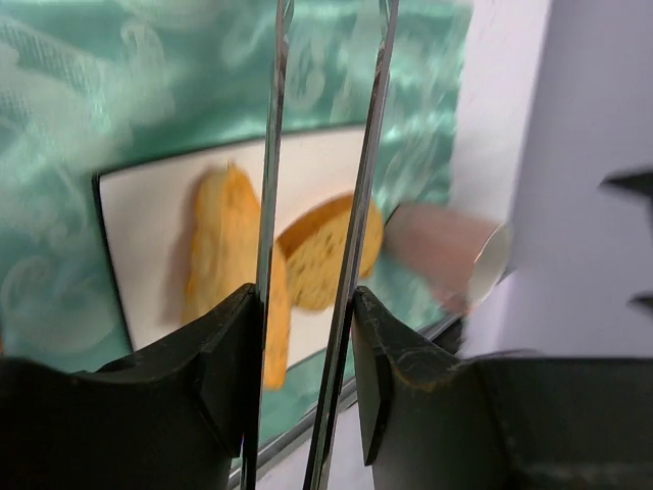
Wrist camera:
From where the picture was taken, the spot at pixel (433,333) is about 23.7 in away.
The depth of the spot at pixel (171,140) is 9.3 in.
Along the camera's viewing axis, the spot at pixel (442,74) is 16.1 in out.
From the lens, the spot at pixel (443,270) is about 14.8 in away.
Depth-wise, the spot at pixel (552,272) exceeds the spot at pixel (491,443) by 27.8 in.
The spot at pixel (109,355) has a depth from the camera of 10.2 in.
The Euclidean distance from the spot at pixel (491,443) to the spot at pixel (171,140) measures 9.6 in.
